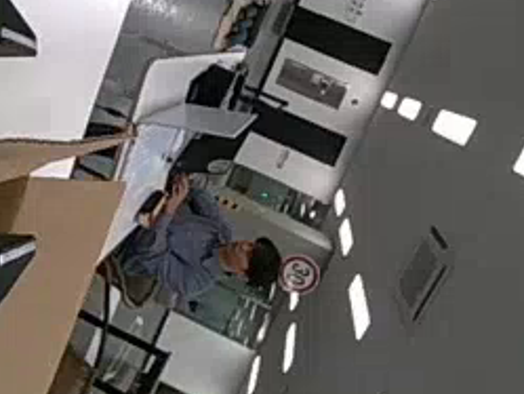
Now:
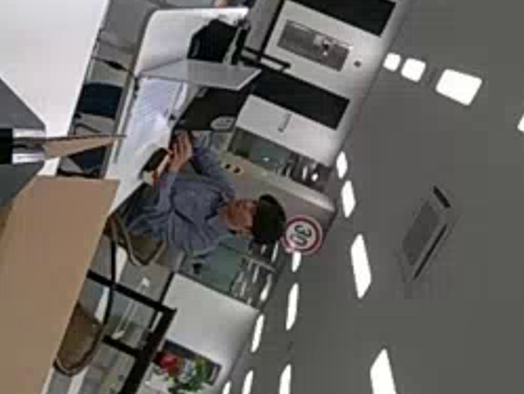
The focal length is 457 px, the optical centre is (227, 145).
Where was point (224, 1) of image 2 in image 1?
[223, 41]
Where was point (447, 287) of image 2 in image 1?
[446, 331]
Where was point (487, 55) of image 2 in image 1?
[481, 98]
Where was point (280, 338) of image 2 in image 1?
[276, 381]
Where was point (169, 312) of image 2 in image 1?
[162, 356]
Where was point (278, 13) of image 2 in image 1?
[277, 52]
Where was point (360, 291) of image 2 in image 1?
[359, 333]
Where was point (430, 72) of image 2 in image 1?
[426, 112]
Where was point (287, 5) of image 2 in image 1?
[286, 44]
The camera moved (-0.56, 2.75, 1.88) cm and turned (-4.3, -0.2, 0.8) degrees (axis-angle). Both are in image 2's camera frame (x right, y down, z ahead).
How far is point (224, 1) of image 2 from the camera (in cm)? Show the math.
Same point in image 1: (223, 41)
Lens distortion: small
Corrected for the turn = (223, 41) rotated by (4.3, 0.2, -0.8) degrees = (223, 4)
Disparity in y = 4 − 1 = 3 px, too small to triangulate
Depth ≈ 469.5 cm
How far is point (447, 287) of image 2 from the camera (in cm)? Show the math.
Same point in image 1: (446, 331)
Lens distortion: small
Corrected for the turn = (446, 331) rotated by (4.3, 0.2, -0.8) degrees = (444, 289)
Disparity in x = 444 − 447 = -3 px, too small to triangulate
Depth ≈ 341.2 cm
